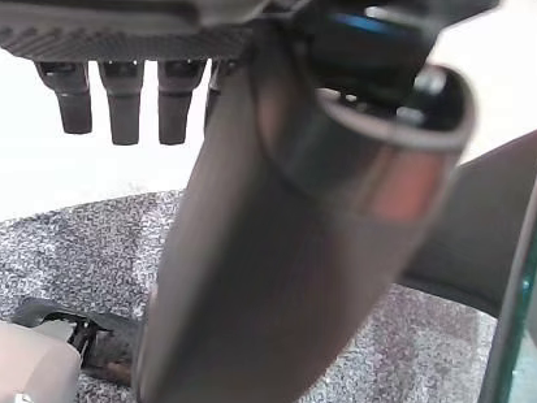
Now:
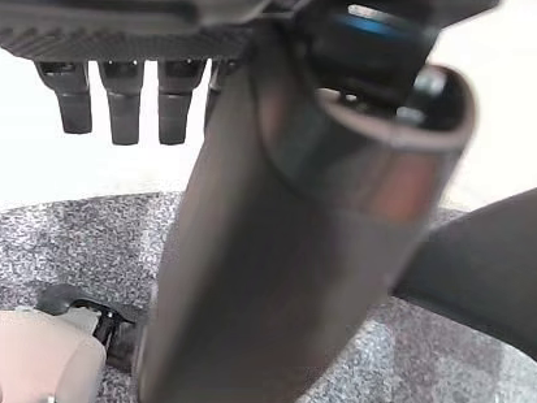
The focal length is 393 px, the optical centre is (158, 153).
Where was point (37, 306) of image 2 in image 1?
[9, 321]
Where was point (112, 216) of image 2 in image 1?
[81, 225]
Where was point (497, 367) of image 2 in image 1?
[474, 334]
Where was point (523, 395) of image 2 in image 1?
hidden
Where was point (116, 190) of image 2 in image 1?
[83, 198]
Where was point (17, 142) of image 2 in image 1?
out of view
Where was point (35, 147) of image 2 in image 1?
out of view
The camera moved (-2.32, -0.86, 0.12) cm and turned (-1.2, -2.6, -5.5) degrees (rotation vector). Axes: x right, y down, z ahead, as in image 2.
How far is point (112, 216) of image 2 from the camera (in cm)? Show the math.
Match in image 1: (81, 225)
Lens distortion: small
With the camera's turn undone = (81, 225) rotated by (1.2, 2.6, 5.5) degrees = (94, 209)
Parallax in x = 94 - 112 = -18 px
Pixels from centre = 94 - 158 = -64 px
Depth = (focal length * move right - pixels from centre * move ahead) / parallax = (393 * (-2.32) - (-64) * 0.12) / (-18) = (-911.76 - (-7.68)) / (-18) = -904.08 / (-18) = 50.2 cm
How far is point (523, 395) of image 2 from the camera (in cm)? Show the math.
Match in image 1: hidden, so can't triangulate
Depth by eye ~ 54.2 cm
